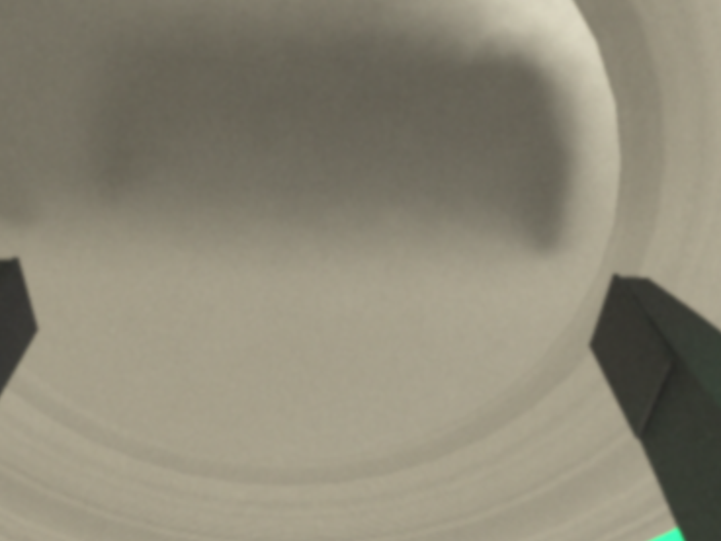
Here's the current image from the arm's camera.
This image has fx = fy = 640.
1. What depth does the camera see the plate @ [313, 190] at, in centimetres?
About 13.0 cm.
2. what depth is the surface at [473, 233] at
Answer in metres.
Roughly 0.136 m.
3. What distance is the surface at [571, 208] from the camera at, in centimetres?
Its depth is about 13.3 cm.
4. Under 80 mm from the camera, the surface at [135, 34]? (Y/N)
N
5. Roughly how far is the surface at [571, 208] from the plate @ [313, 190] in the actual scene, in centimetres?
5.3 cm or so.
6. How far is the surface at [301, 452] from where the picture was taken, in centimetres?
Around 17.5 cm.
